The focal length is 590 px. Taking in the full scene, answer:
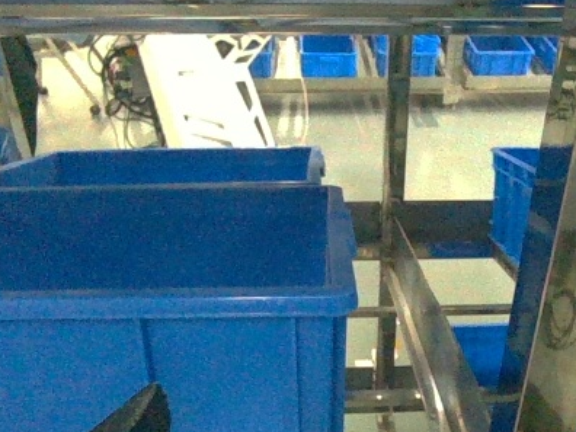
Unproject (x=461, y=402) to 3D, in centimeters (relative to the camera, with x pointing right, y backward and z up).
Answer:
(16.4, -53.1, -17.7)

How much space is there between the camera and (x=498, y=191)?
1010mm

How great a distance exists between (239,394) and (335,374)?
68 mm

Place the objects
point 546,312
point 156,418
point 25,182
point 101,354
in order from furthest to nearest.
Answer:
1. point 25,182
2. point 101,354
3. point 546,312
4. point 156,418

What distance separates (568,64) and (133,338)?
304 millimetres

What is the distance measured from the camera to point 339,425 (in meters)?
0.426

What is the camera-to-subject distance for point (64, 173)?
1076 millimetres

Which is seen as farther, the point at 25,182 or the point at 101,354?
the point at 25,182

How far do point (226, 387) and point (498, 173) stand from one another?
758mm

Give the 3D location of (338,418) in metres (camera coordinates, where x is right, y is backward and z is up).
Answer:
(0.037, -0.425, -0.150)

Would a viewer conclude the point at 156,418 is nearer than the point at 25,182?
Yes

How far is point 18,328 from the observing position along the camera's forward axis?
1.311ft

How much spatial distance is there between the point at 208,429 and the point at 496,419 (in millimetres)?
201

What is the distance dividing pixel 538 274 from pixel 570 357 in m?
0.053

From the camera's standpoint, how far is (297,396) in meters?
0.400

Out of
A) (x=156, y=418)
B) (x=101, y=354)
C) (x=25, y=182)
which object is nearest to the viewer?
(x=156, y=418)

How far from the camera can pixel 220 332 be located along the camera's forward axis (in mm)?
390

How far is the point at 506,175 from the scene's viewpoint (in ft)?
3.181

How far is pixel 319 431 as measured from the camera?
41.7cm

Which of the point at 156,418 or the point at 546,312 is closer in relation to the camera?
the point at 156,418

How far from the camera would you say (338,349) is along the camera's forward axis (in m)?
0.406

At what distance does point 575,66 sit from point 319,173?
62.7 centimetres

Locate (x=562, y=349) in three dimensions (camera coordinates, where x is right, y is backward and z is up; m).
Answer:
(0.141, -0.285, -0.069)
